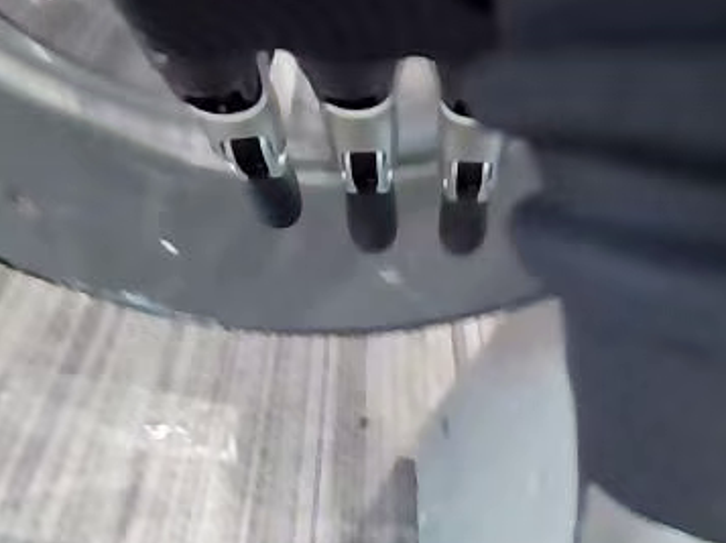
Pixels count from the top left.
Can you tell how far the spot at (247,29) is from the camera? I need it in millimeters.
Approx. 83 millimeters
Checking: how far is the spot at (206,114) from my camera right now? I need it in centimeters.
Approx. 15.0 centimeters
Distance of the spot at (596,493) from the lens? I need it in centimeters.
Approx. 8.9 centimeters
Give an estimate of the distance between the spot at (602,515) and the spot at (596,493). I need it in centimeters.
Approx. 0.4 centimeters
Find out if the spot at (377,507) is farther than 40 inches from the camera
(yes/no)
No
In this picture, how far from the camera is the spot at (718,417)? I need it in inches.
Approx. 2.7 inches
